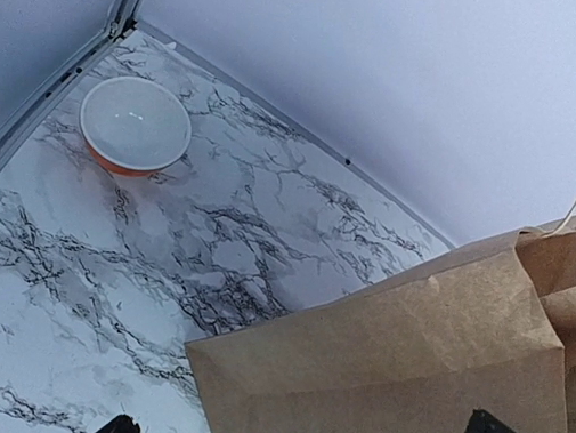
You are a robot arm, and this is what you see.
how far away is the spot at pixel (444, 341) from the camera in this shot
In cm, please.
around 16.3 cm

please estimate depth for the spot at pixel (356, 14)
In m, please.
around 0.454 m

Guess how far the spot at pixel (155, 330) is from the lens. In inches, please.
around 13.2 in

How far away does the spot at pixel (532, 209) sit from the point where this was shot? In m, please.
around 0.620 m

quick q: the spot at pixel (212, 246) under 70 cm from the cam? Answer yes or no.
yes

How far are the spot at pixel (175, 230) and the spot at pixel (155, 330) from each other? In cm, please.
around 10.9 cm

